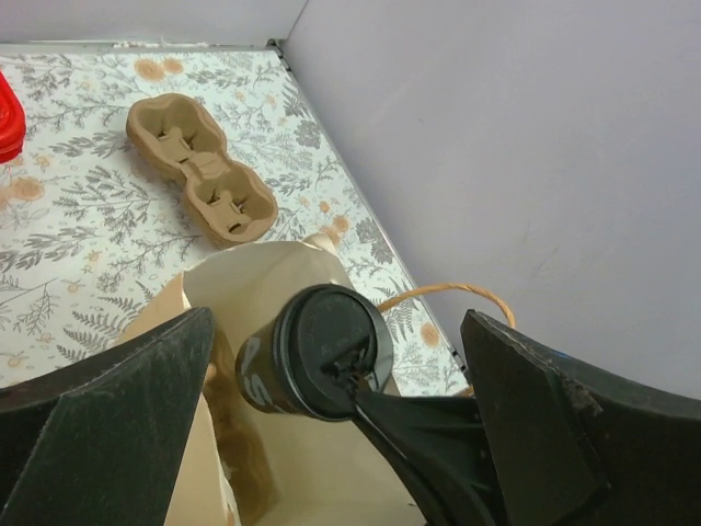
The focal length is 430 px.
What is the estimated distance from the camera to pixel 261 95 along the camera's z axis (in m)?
0.721

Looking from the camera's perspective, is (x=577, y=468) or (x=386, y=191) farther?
(x=386, y=191)

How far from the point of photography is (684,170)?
0.479 metres

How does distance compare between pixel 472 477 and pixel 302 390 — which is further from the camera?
pixel 302 390

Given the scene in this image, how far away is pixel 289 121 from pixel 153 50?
22.8cm

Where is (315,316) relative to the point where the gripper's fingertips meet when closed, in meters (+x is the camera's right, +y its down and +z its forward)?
(-0.014, 0.012, 0.113)

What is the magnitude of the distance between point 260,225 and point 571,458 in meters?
0.495

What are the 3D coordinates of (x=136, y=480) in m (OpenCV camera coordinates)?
(-0.046, 0.048, 0.095)

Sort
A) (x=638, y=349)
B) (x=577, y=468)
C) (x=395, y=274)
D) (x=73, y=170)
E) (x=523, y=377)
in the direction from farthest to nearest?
1. (x=395, y=274)
2. (x=638, y=349)
3. (x=73, y=170)
4. (x=523, y=377)
5. (x=577, y=468)

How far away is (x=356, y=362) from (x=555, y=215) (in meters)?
0.447

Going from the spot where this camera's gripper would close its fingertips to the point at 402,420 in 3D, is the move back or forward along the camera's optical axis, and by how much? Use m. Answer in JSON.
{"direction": "forward", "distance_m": 0.105}

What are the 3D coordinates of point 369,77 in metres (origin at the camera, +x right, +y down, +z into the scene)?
(0.046, -0.318, 0.718)

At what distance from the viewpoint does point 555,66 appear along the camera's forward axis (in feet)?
1.751

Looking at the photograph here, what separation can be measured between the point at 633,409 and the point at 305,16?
2.797 feet

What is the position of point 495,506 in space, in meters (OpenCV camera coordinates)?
(0.074, 0.115, 0.204)

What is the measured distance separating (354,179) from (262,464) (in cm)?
51.9

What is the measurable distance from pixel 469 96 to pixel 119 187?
1.610ft

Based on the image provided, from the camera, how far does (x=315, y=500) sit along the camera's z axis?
392mm

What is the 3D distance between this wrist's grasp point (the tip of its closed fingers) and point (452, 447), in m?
0.138

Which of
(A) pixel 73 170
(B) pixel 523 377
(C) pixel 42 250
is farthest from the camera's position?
(A) pixel 73 170

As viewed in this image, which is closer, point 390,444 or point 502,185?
point 390,444

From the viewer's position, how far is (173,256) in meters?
0.531

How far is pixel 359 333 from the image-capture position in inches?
11.03

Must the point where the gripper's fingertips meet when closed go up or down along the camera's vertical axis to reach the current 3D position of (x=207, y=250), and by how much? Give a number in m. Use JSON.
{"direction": "up", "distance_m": 0.040}

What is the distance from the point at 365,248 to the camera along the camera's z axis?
2.360 ft

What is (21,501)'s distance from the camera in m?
0.064

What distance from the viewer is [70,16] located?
0.551m
